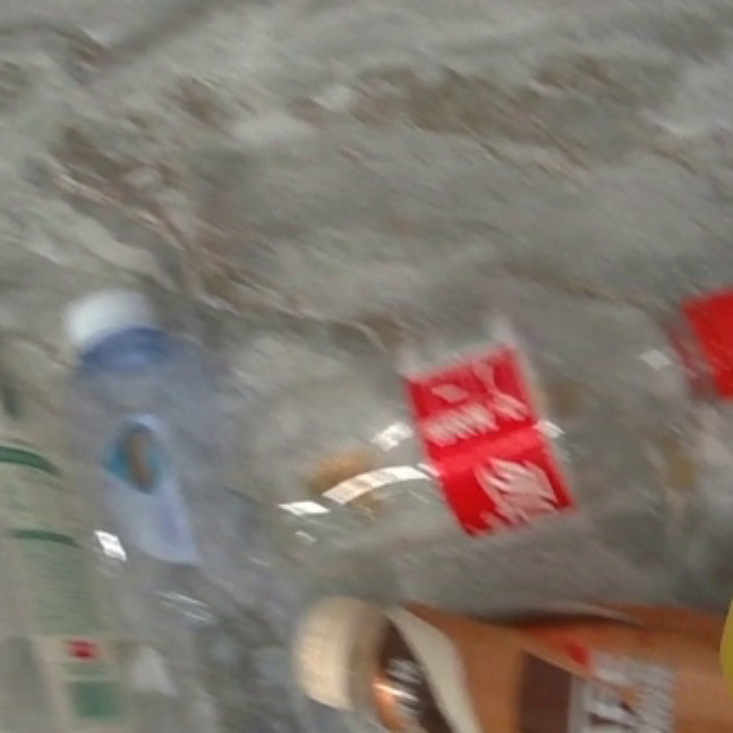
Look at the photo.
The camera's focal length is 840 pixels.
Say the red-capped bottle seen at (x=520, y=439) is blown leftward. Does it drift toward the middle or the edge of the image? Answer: the middle
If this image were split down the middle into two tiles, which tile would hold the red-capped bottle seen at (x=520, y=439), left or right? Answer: right
